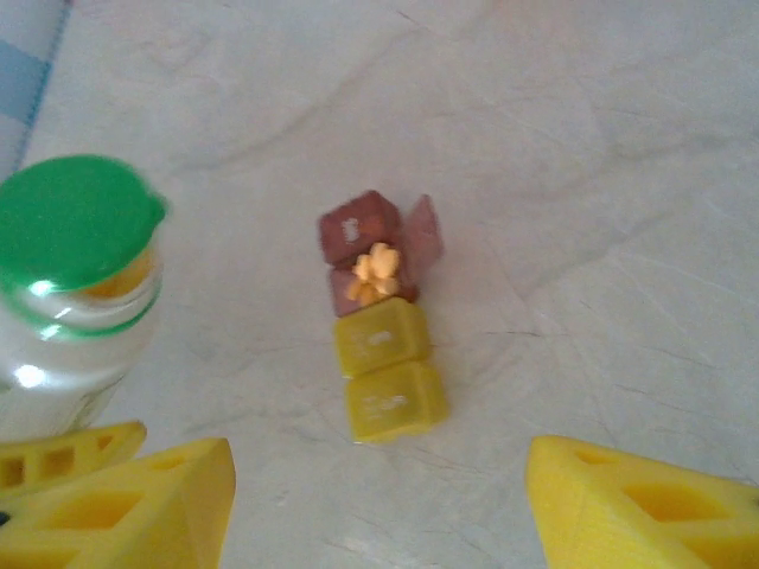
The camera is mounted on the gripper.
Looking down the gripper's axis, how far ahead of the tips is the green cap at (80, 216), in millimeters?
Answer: 39 millimeters
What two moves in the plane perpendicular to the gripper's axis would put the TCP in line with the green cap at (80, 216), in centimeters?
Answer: 7 centimeters to the left, 4 centimeters up
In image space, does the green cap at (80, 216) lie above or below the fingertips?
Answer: above
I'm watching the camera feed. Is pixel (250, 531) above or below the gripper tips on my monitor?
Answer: below
